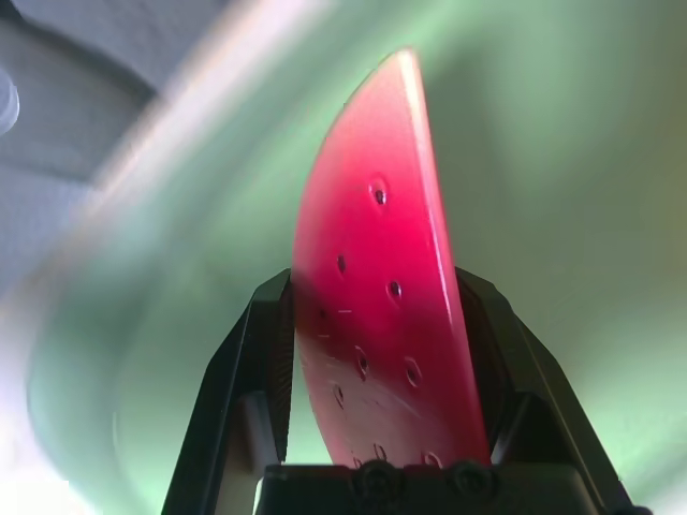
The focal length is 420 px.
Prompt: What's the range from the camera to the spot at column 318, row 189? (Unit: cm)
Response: ~10.6 cm

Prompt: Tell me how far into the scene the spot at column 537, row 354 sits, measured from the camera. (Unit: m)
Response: ~0.087 m

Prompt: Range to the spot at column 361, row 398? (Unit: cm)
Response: ~11.0 cm

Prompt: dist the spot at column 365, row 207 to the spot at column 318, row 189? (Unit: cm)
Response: ~1.9 cm

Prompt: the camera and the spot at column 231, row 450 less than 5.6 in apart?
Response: Yes

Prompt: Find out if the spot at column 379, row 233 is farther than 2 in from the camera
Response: Yes

